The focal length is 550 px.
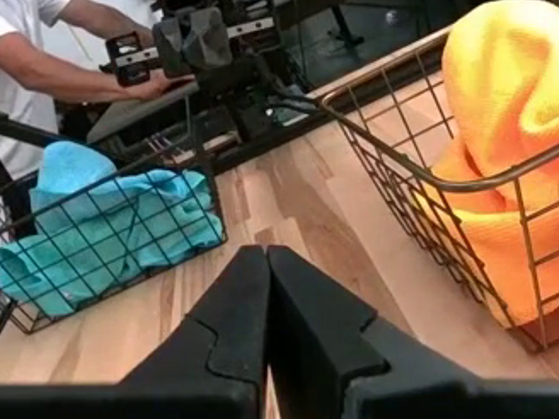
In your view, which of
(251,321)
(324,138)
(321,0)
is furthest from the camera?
(321,0)

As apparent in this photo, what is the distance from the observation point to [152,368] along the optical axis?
0.203ft

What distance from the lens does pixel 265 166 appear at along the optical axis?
721 mm

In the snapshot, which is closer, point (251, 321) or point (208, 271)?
point (251, 321)

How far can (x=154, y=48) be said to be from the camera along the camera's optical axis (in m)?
0.562

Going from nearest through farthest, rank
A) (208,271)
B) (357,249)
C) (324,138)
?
1. (357,249)
2. (208,271)
3. (324,138)

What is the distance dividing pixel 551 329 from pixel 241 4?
40.6 centimetres

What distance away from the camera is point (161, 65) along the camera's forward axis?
0.573 m

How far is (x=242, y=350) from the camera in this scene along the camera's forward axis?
6.6cm

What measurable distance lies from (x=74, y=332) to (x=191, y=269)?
13.2cm

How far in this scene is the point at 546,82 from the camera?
0.310 meters

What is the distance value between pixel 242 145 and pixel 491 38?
1.543ft

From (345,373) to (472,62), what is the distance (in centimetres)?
34.1

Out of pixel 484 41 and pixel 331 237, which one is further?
pixel 331 237

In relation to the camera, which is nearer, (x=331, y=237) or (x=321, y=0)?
(x=331, y=237)

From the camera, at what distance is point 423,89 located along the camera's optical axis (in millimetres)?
716

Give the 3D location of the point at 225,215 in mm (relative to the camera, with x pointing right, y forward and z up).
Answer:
(-63, 634, -6)

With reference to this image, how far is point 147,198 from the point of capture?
1.774ft

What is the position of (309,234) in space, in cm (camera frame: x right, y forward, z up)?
(2.5, 51.6, -2.2)

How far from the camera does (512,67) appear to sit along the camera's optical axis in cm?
33.7

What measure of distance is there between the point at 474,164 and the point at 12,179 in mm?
618

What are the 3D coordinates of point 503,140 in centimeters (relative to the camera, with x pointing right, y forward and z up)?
(12.3, 32.2, 3.9)

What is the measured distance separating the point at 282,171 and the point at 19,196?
0.371 metres
